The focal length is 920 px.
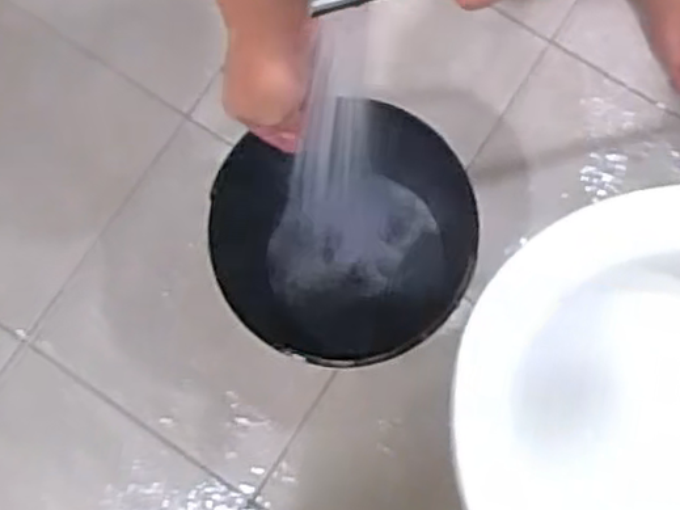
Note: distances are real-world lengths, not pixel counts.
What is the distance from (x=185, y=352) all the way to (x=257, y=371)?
0.08m

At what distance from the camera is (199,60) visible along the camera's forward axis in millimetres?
1048

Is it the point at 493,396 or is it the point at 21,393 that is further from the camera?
the point at 21,393

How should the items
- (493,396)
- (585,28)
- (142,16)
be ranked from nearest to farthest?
1. (493,396)
2. (585,28)
3. (142,16)

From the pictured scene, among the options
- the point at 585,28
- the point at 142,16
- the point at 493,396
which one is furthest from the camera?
the point at 142,16

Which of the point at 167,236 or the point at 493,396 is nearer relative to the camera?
the point at 493,396

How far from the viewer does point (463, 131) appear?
3.291 feet

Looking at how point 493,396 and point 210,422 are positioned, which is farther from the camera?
point 210,422

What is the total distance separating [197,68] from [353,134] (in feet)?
0.67

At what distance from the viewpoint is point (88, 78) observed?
1.08 metres

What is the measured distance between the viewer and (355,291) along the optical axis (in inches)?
38.52

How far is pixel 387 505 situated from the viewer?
3.233 feet

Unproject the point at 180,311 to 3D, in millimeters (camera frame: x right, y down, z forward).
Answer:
(-173, 60, 1017)

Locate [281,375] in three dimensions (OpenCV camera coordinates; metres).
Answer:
(-0.062, 0.127, 0.998)

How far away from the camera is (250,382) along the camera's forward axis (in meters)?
1.00

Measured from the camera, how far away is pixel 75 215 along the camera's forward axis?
1.05 metres

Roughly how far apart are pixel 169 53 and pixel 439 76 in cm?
31.6

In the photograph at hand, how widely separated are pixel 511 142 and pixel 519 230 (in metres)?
0.10

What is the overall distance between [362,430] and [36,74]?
558 mm

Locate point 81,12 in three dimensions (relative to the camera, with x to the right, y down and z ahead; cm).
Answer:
(-30.8, -29.0, 108.8)

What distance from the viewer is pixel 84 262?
3.399ft

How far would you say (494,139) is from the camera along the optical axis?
0.99 meters

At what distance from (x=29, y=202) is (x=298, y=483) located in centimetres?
43.4
